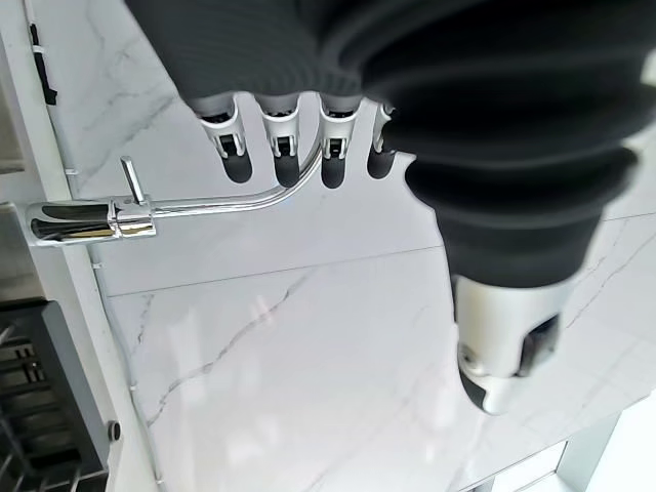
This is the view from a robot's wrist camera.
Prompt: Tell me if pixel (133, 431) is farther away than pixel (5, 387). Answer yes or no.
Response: Yes

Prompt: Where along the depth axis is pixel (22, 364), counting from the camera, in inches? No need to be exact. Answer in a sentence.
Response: I'd say 11 in.

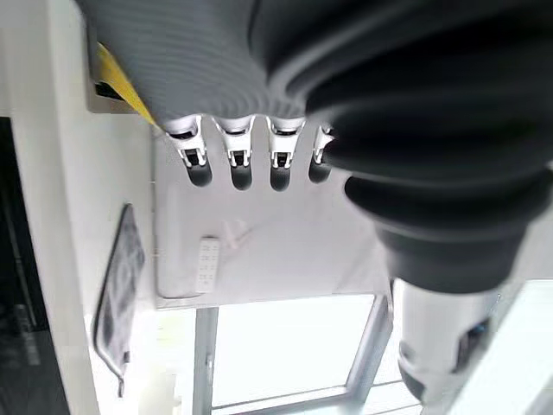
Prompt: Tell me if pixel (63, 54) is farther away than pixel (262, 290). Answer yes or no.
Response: No

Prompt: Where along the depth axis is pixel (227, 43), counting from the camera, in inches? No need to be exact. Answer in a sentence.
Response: I'd say 3 in.

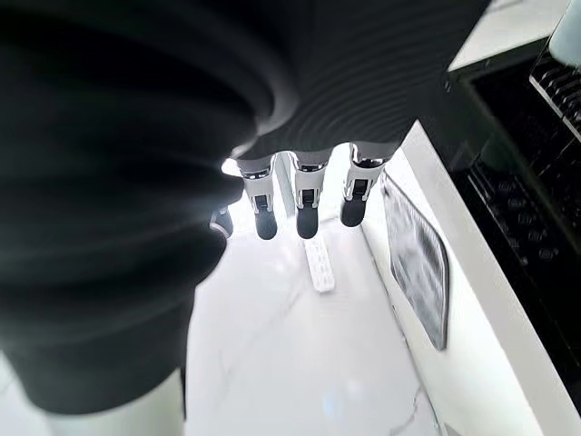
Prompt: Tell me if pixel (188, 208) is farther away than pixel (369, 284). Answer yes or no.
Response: No

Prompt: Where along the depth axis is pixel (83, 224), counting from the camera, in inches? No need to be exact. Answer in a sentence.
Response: I'd say 2 in.

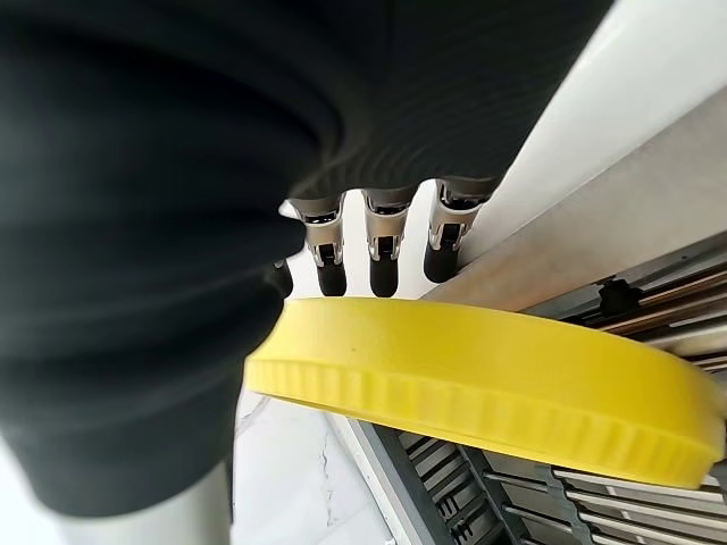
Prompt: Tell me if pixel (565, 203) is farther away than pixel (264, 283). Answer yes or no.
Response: Yes

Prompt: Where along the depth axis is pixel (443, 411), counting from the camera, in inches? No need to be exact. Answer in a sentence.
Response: I'd say 4 in.

